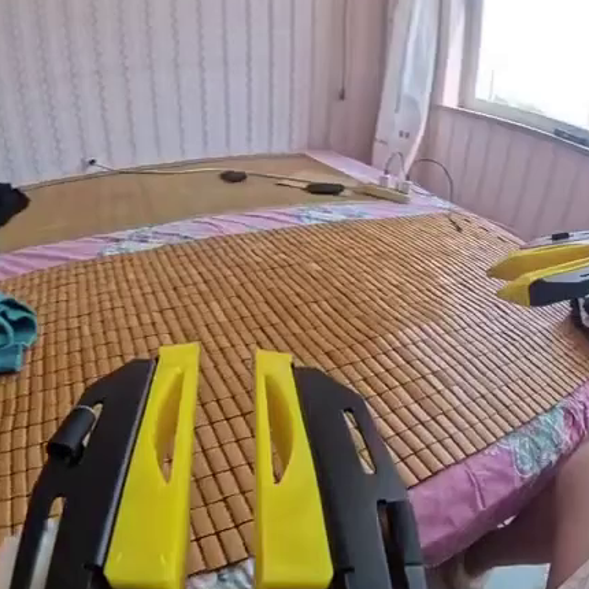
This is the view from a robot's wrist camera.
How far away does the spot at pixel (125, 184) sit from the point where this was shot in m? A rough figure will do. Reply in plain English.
The distance between the lens and the spot at pixel (125, 184) is 1.7 m.
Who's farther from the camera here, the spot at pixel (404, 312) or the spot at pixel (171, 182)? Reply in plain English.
For the spot at pixel (404, 312) versus the spot at pixel (171, 182), the deeper object is the spot at pixel (171, 182).
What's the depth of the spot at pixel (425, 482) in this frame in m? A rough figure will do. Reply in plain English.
The z-distance from the camera to the spot at pixel (425, 482) is 0.5 m.
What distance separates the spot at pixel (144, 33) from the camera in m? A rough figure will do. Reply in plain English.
Along the camera's viewing axis, the spot at pixel (144, 33) is 1.6 m out.
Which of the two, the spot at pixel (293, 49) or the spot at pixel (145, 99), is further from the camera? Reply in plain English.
From the camera's viewpoint, the farther of the spot at pixel (293, 49) and the spot at pixel (145, 99) is the spot at pixel (293, 49).
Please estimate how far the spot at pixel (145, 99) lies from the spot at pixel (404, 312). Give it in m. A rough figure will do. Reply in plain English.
As the crow flies, the spot at pixel (145, 99) to the spot at pixel (404, 312) is 1.7 m.
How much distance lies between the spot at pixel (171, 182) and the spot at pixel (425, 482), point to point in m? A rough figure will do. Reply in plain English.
Measured point to point, the spot at pixel (171, 182) and the spot at pixel (425, 482) are 1.6 m apart.
